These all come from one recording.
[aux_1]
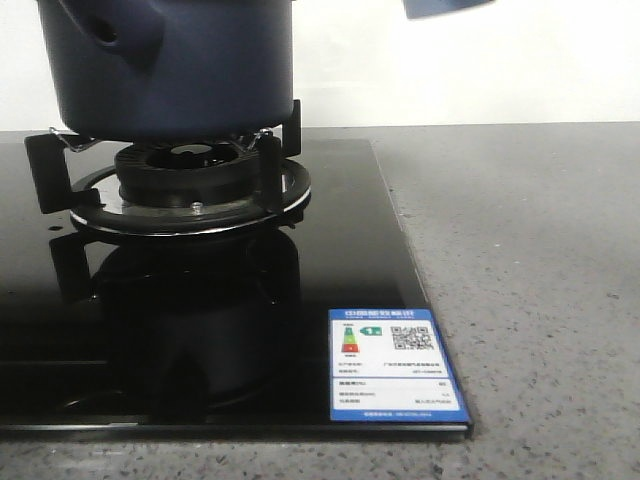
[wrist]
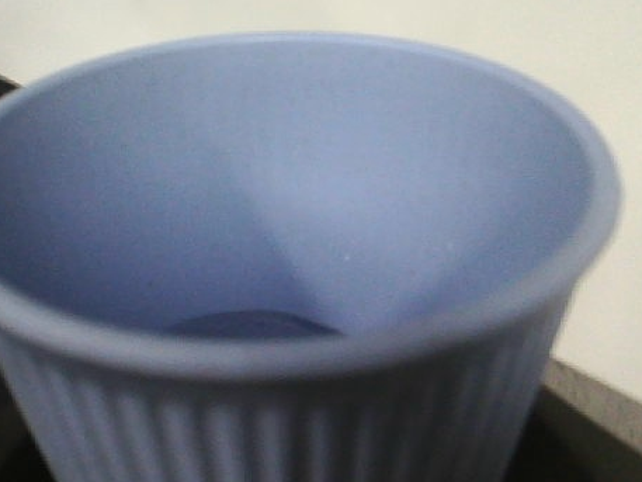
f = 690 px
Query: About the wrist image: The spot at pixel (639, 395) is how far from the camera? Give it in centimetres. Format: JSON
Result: {"estimate_cm": 42.8}
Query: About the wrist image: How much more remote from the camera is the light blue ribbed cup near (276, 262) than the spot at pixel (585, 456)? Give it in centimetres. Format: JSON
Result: {"estimate_cm": 5.4}
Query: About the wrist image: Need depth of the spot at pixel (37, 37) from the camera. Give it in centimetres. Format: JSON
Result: {"estimate_cm": 52.6}
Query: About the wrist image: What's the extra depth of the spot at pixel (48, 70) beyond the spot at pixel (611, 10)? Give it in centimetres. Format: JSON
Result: {"estimate_cm": 19.3}
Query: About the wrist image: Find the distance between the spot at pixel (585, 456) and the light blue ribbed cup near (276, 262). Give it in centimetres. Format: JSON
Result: {"estimate_cm": 7.1}
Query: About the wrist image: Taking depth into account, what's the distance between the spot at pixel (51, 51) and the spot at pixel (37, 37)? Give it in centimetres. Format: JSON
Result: {"estimate_cm": 1.6}
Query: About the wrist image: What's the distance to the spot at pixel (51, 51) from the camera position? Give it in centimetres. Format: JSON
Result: {"estimate_cm": 52.5}
